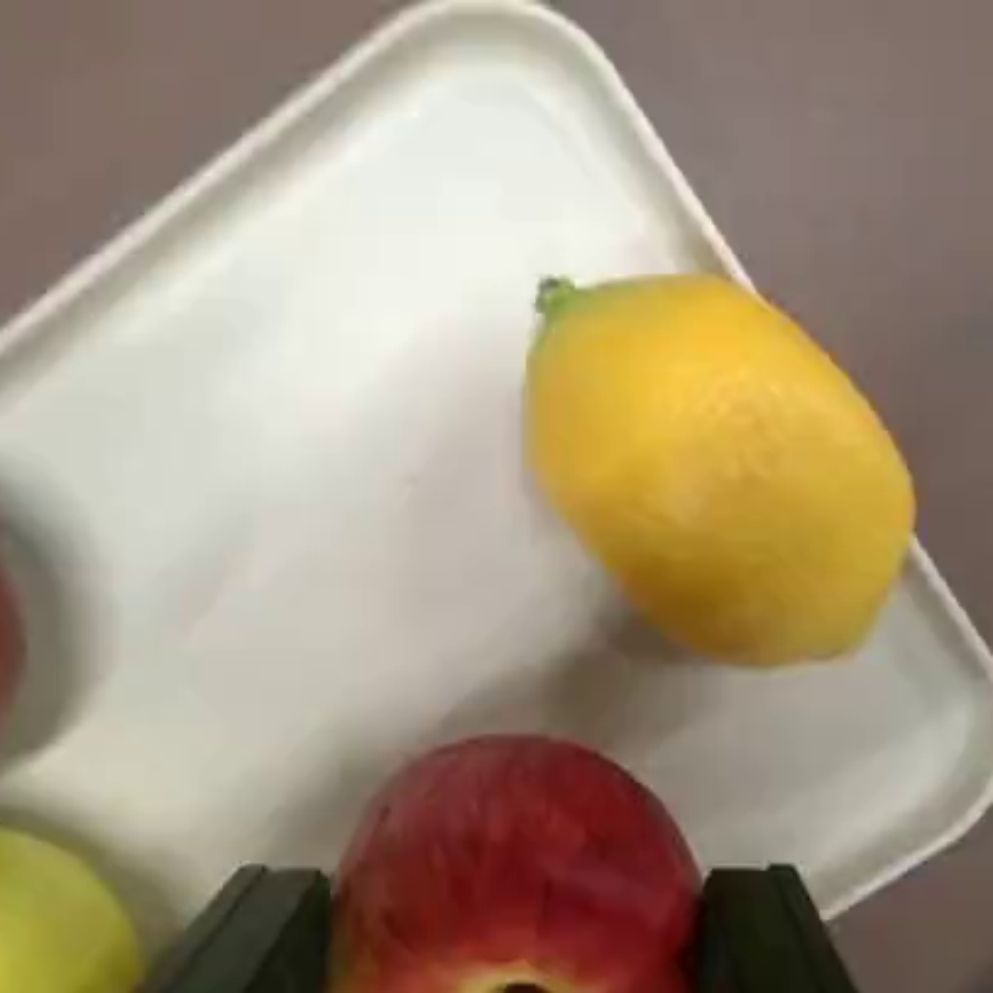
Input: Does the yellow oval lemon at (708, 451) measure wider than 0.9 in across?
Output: Yes
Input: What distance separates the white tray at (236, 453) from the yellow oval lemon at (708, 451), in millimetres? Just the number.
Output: 116
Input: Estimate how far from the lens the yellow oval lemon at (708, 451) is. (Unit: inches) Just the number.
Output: 6.3
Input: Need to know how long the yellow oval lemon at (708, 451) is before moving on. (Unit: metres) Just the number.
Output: 0.087
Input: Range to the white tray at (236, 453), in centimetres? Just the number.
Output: 21.7
